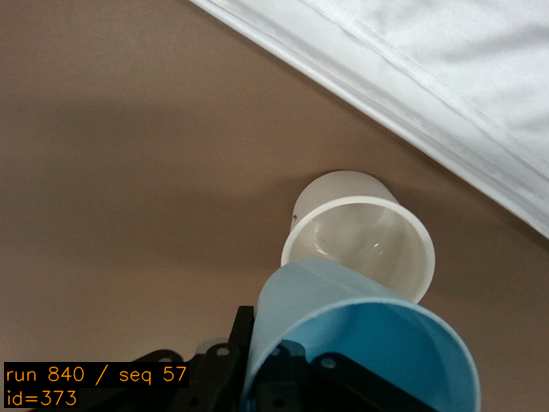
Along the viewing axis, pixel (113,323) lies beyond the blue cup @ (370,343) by 7.5 inches.
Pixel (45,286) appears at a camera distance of 13.7 inches.
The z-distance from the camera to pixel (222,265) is 12.5 inches.
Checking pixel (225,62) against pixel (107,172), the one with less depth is pixel (225,62).
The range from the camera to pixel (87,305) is 13.8 inches.
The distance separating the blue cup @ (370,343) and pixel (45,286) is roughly 13.5 inches.
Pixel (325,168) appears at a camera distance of 10.8 inches.
